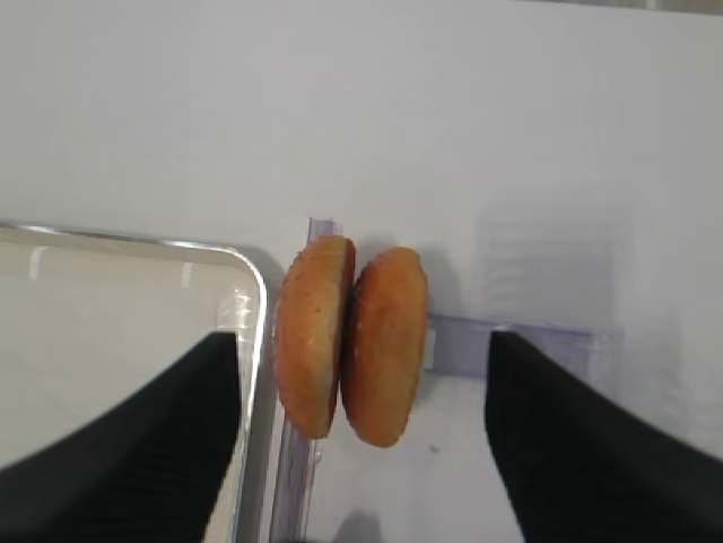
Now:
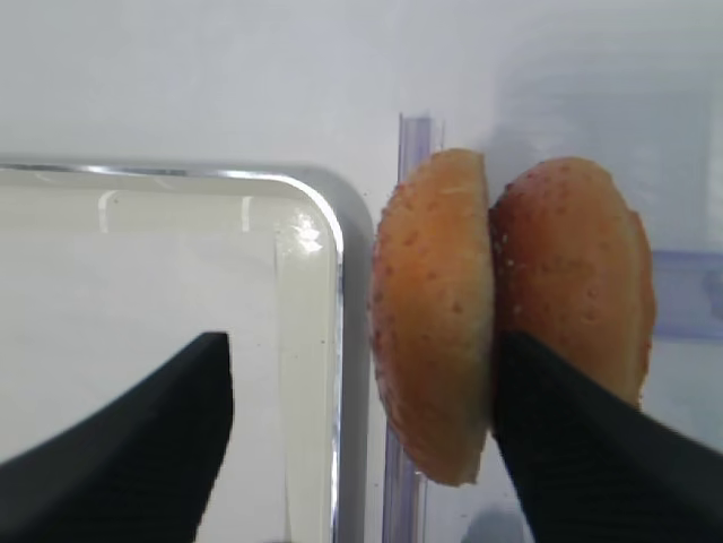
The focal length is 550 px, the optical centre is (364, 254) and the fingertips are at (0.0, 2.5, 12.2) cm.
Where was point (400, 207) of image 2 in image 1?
[297, 261]
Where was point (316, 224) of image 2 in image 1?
[250, 288]
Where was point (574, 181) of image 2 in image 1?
[395, 257]
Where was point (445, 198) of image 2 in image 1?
[323, 256]
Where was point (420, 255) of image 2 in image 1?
[304, 284]
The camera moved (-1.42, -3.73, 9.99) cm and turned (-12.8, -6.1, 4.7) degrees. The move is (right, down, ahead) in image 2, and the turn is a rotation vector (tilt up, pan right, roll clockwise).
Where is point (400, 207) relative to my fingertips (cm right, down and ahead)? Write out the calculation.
Match in image 1: (297, 261)
Lens distortion: small
With the camera's turn undone = (297, 261) rotated by (12.8, 6.1, -4.7) degrees = (351, 140)
Disparity in y = 140 - 207 = -67 px
Pixels from centre = 140 - 254 = -114 px
Depth = (focal length * move down - pixels from centre * move ahead) / disparity = (550 * (-3.73) - (-114) * 9.99) / (-67) = (-2051.5 - (-1138.86)) / (-67) = -912.64 / (-67) = 13.6 cm
Right of the camera = (x - centre x) * depth / focal length = (400 - 364) * 13.6 / 550 = 0.9 cm
Down from the camera = (y - centre y) * depth / focal length = (207 - 254) * 13.6 / 550 = -1.2 cm
Offset = (right, down, depth) - fingertips = (0.9, -1.2, 13.6) - (0.0, 2.5, 12.2) = (0.9, -3.7, 1.4) cm
Would the fingertips close on that exact spot? no
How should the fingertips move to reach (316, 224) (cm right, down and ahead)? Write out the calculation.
Match in image 1: (250, 288)
Lens distortion: small
With the camera's turn undone = (250, 288) rotated by (12.8, 6.1, -4.7) degrees = (307, 172)
Disparity in y = 172 - 224 = -52 px
Pixels from centre = 172 - 254 = -82 px
Depth = (focal length * move down - pixels from centre * move ahead) / disparity = (550 * (-3.73) - (-82) * 9.99) / (-52) = (-2051.5 - (-819.18)) / (-52) = -1232.32 / (-52) = 23.7 cm
Right of the camera = (x - centre x) * depth / focal length = (316 - 364) * 23.7 / 550 = -2.1 cm
Down from the camera = (y - centre y) * depth / focal length = (224 - 254) * 23.7 / 550 = -1.3 cm
Offset = (right, down, depth) - fingertips = (-2.1, -1.3, 23.7) - (0.0, 2.5, 12.2) = (-2.1, -3.8, 11.5) cm
Would the fingertips close on that exact spot? no
